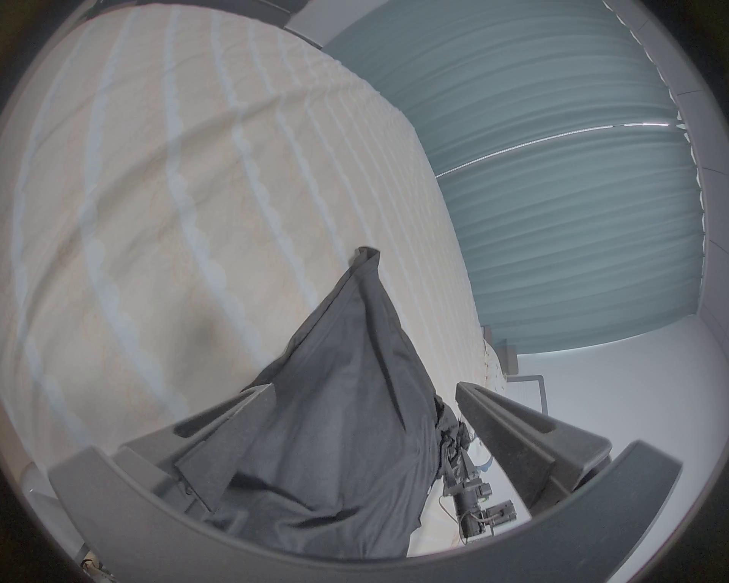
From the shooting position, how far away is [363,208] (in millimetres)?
311

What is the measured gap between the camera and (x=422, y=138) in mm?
1167

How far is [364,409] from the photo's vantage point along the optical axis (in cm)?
22.6

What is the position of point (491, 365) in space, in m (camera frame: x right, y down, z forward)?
(0.863, 0.500, 1.138)

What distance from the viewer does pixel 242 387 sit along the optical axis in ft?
0.42

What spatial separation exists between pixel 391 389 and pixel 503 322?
1695 millimetres

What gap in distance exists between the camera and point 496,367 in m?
1.14

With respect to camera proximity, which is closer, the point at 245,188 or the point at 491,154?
the point at 245,188

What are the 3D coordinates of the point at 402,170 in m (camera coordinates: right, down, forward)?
(0.116, -0.362, 0.530)

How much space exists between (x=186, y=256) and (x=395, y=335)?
0.28m

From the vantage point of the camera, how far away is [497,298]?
1.43m

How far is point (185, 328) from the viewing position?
0.11 meters

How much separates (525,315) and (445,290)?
132.0 centimetres

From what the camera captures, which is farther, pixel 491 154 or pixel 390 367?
pixel 491 154

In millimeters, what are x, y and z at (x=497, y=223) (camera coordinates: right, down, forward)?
(951, -483, 1195)

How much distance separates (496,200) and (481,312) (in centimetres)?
92.1

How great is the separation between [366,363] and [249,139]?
0.970 ft

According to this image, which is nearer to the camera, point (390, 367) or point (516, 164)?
point (390, 367)

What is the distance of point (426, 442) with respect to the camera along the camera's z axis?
0.34 meters

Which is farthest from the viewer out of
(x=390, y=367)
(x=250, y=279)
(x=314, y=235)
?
(x=390, y=367)

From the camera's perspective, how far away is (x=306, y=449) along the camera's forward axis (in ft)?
0.50

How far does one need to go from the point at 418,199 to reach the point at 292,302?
559 millimetres

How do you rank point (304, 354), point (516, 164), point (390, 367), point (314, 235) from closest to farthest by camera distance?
1. point (304, 354)
2. point (314, 235)
3. point (390, 367)
4. point (516, 164)
